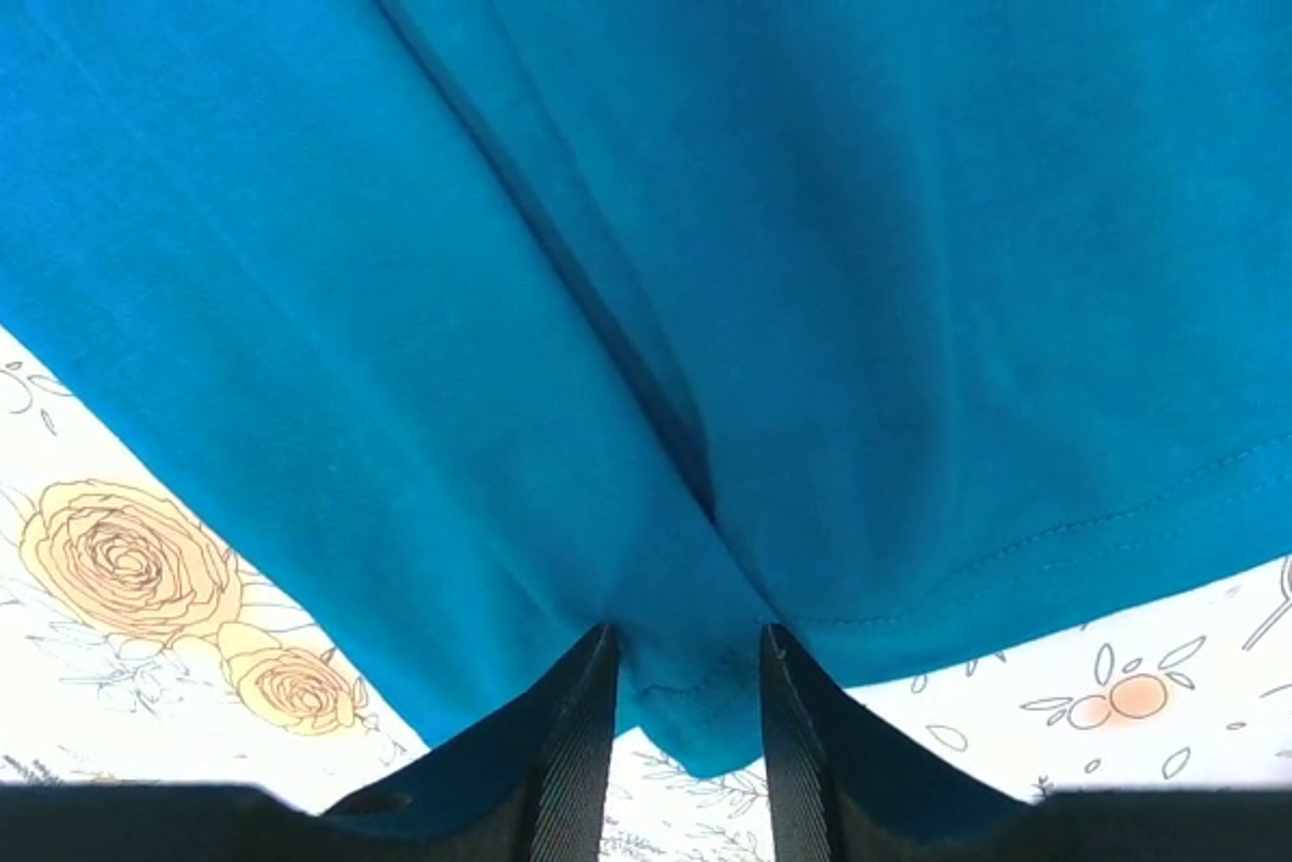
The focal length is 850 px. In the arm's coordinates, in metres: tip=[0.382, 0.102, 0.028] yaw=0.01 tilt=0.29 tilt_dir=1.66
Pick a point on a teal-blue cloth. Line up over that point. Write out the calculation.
Teal-blue cloth: at (925, 334)
Spot straight below the gripper: (686, 613)
Gap right in the image ≈ 0.036 m
Gap up in the image ≈ 0.053 m
Image right, in the arm's axes = (cos(yaw), sin(yaw)) = (cos(0.01), sin(0.01)) = (1.000, 0.010)
Image up, in the arm's axes = (-sin(yaw), cos(yaw)) = (-0.010, 1.000)
Move = gap right · image right + gap up · image up = 0.036 · (1.000, 0.010) + 0.053 · (-0.010, 1.000) = (0.035, 0.053) m
New position = tip + move = (0.382, 0.102) + (0.035, 0.053) = (0.417, 0.155) m
Length of the move = √(0.035² + 0.053²) = 0.064 m
Already lined up (within 0.02 m)? 0.064 ≥ 0.02, so no
